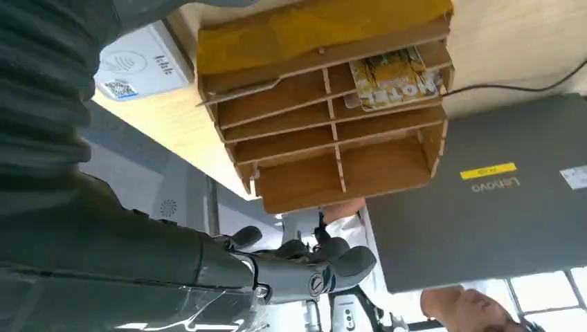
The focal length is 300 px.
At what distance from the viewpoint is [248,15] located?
0.25 meters

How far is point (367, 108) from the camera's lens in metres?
0.23

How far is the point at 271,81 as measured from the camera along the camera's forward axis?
232mm
